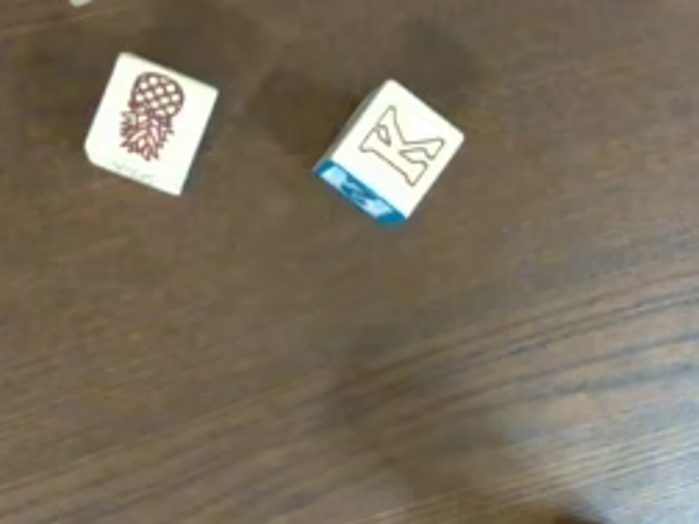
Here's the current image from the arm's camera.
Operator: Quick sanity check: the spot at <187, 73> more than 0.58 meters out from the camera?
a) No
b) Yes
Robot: a
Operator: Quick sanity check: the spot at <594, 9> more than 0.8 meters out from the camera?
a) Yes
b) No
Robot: b
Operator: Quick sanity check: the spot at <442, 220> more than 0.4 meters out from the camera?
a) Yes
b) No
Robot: b
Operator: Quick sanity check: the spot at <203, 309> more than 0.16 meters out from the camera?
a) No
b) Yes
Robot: b
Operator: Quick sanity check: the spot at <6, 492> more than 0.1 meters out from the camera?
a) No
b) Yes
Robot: b
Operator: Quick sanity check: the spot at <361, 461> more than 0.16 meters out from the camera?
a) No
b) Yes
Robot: b
